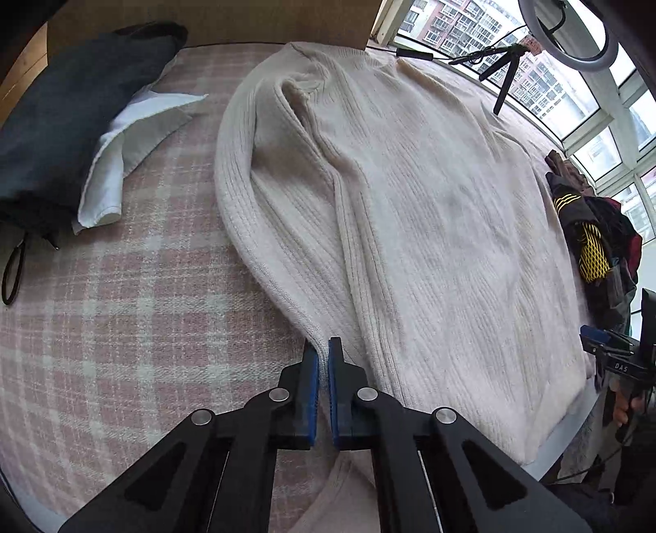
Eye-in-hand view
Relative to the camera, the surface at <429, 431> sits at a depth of 6.3 cm.
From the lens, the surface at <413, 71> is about 27.4 cm away.
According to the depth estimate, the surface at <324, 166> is 16.3 cm from the camera.
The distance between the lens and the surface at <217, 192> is 13.6 cm.
